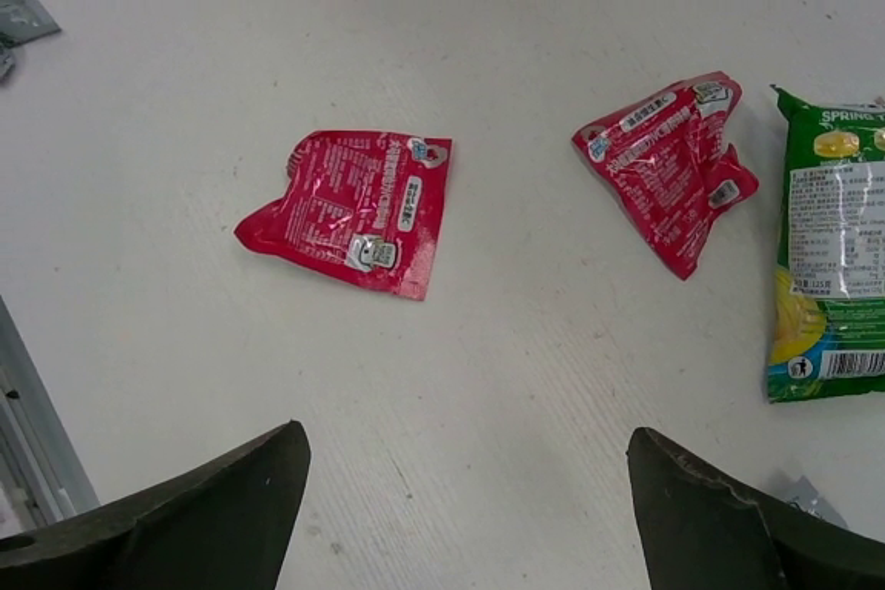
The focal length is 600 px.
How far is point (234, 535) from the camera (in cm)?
10.9
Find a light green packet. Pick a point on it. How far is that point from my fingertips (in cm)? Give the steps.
Where the fingertips would meet: at (466, 441), depth ≈ 14.9 cm
Light green packet: at (879, 274), depth ≈ 27.3 cm
Forward = object depth - fingertip depth = 27.3 - 14.9 = 12.4 cm
Right of the fingertips ≈ 18.4 cm
Down from the fingertips ≈ -6.3 cm
Total distance = sqrt(forward^2 + right^2 + down^2) = sqrt(12.4^2 + 18.4^2 + (-6.3)^2) = 23.1 cm
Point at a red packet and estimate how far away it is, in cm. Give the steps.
Position in the image: (360, 211)
Edges: (327, 275), (360, 131)
Span in pixels = sqrt((360 - 327)^2 + (275 - 131)^2) = 148 px
Physical span ≈ 8.2 cm
Depth = focal length * physical span / span in pixels = 600 * 8.2 / 148 = 33.2 cm
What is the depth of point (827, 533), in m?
0.08
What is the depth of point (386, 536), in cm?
31.8
